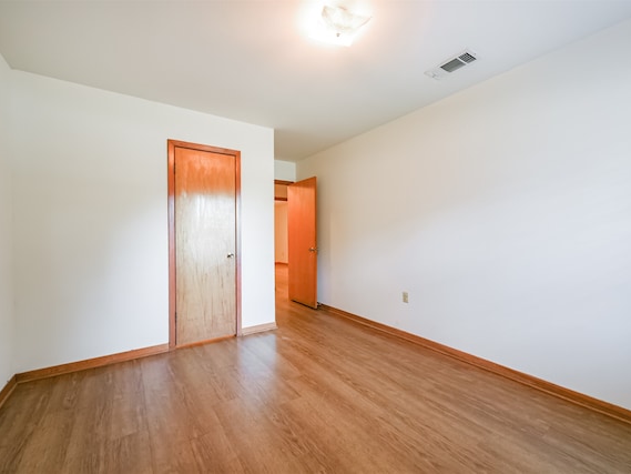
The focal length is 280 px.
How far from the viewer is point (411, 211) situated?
3152mm

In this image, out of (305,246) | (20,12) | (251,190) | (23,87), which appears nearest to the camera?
(20,12)

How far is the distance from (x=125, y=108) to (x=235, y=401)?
2771mm

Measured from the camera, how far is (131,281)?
8.87 feet

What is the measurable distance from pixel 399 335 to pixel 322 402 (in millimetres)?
1579

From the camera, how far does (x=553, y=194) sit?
6.89ft

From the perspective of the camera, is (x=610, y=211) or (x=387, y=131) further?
(x=387, y=131)

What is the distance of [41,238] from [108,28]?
1720 mm

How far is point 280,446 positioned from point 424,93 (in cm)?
303

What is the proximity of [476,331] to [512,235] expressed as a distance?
92 cm

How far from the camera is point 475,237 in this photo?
259cm

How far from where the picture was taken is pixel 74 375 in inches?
94.0

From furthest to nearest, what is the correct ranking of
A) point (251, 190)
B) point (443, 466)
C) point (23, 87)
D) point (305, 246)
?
1. point (305, 246)
2. point (251, 190)
3. point (23, 87)
4. point (443, 466)

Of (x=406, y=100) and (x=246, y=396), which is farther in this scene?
(x=406, y=100)

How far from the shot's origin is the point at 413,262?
10.3 ft

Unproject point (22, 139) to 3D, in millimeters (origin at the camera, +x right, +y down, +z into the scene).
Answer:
(-2360, -788, 2301)

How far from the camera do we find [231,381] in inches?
90.7

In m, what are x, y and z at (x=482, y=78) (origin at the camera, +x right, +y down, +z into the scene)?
(1.44, -1.37, 2.43)

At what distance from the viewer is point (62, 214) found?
2435 millimetres

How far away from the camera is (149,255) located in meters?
2.80

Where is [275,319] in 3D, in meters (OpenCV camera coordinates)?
(-0.54, 1.10, 3.82)

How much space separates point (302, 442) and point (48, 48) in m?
3.11

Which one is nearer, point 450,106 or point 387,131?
point 450,106
